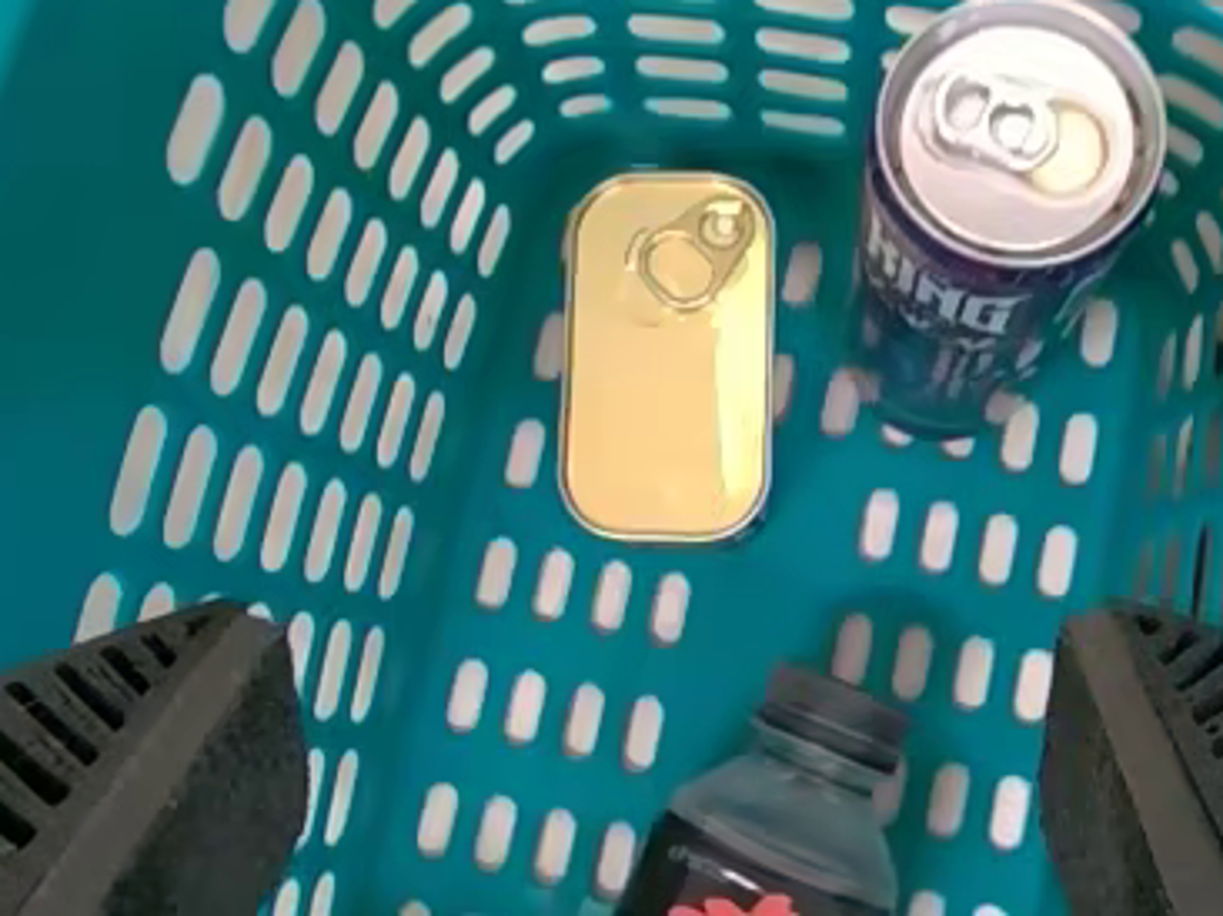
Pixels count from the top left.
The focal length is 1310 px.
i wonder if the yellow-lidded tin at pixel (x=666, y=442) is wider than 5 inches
no
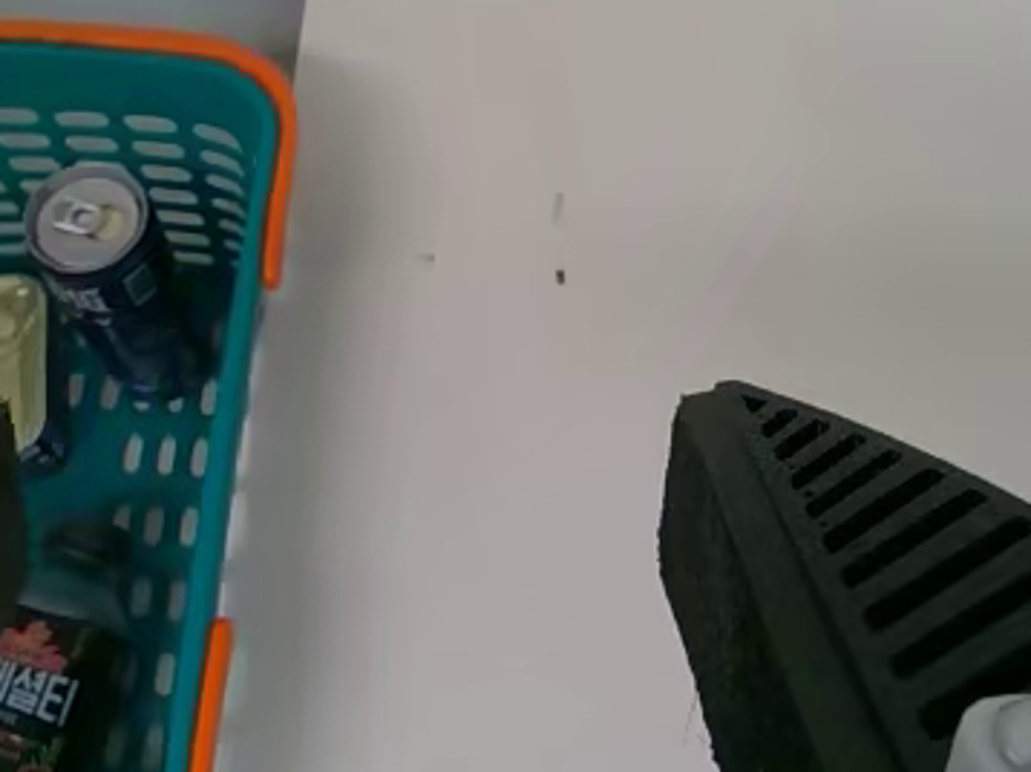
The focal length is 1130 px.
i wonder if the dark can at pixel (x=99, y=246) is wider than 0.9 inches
yes
